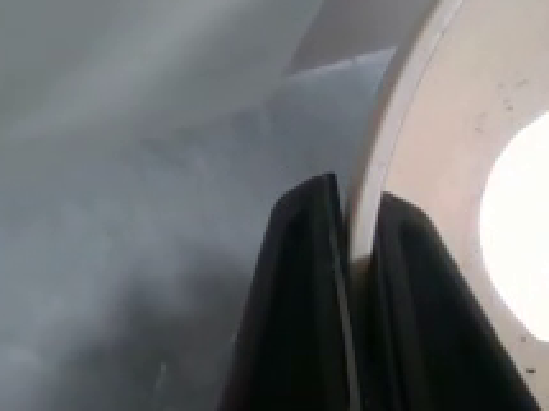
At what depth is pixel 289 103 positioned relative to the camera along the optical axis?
0.81 metres

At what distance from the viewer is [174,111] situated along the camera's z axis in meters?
0.56

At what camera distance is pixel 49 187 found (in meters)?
0.76

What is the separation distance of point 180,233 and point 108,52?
0.40m

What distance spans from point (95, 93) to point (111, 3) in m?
0.12

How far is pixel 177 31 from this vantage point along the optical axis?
15.67 inches

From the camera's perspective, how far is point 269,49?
0.49 m

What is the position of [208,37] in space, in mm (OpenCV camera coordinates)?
(-34, -84, 423)

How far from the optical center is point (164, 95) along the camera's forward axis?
0.51 metres

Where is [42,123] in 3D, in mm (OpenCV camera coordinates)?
(-134, -46, 479)

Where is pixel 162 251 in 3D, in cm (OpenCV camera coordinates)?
(-10.5, 4.4, 77.3)

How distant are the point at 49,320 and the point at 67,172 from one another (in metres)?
0.14

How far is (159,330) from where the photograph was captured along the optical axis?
764mm

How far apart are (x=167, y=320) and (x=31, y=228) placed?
149 mm

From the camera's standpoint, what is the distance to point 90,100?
18.37 inches

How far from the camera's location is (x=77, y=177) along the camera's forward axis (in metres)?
0.77
